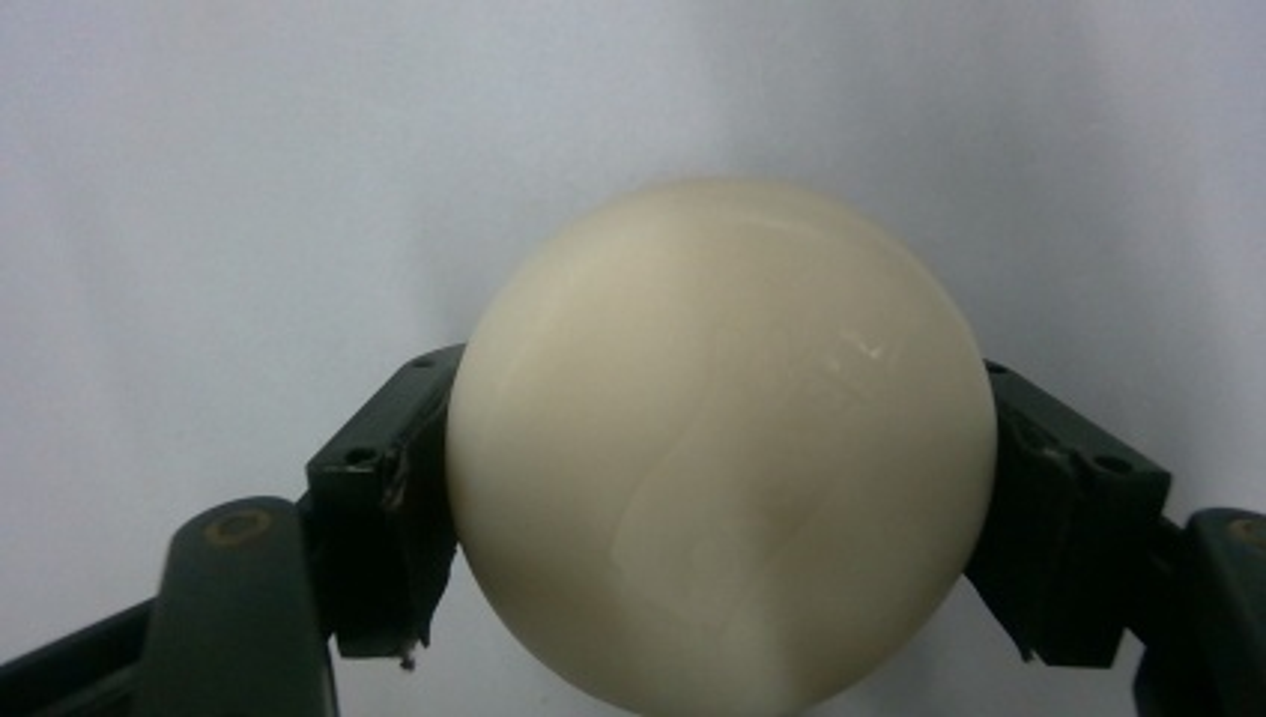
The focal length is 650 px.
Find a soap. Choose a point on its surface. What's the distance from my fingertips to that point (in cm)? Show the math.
Where the fingertips would meet: pixel (683, 395), depth ≈ 11.2 cm
Soap: pixel (724, 428), depth ≈ 6.0 cm
Forward = object depth - fingertip depth = 6.0 - 11.2 = -5.2 cm
Right of the fingertips ≈ 0.0 cm
Down from the fingertips ≈ 0.0 cm
Distance = sqrt(forward^2 + right^2 + down^2) = sqrt((-5.2)^2 + 0.0^2 + 0.0^2) = 5.2 cm
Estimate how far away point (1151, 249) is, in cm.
10.7
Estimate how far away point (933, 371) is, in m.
0.062
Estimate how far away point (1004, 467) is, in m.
0.073
